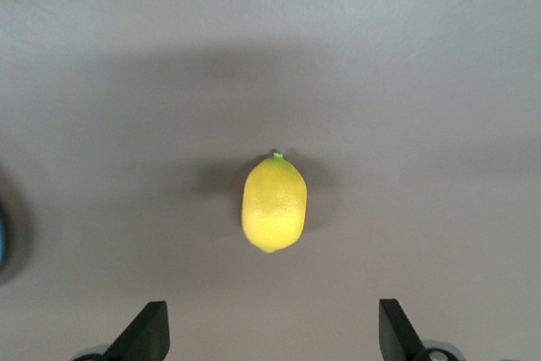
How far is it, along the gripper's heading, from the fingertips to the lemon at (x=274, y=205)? 15.2 centimeters forward.
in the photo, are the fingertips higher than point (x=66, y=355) Yes.
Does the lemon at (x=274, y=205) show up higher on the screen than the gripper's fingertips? Yes.
